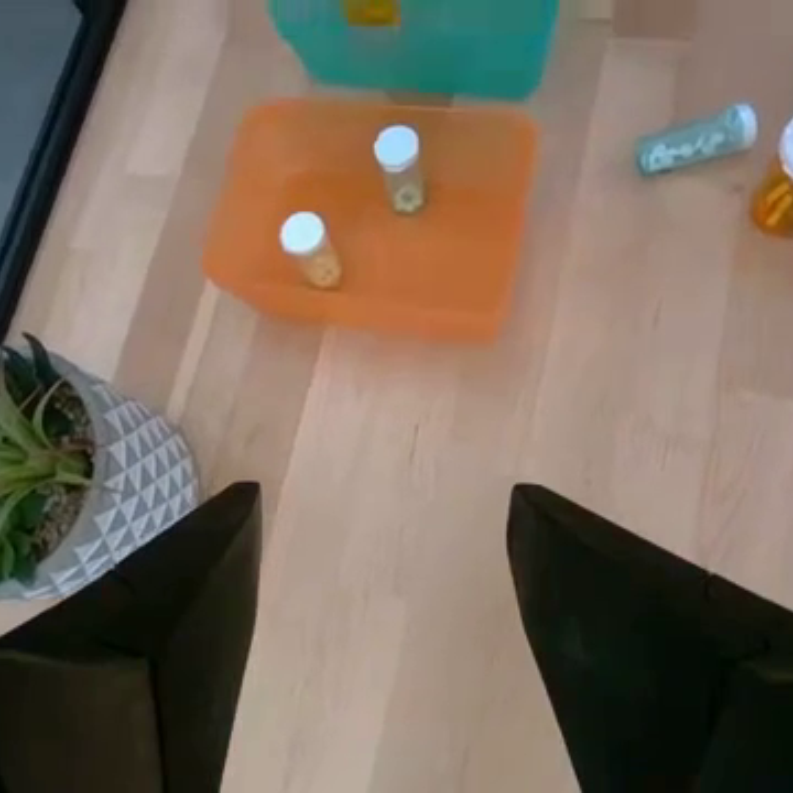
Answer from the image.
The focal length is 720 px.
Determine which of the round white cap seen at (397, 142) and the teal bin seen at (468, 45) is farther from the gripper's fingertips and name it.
the teal bin
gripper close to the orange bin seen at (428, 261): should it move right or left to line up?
right
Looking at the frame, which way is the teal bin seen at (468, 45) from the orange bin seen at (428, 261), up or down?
up
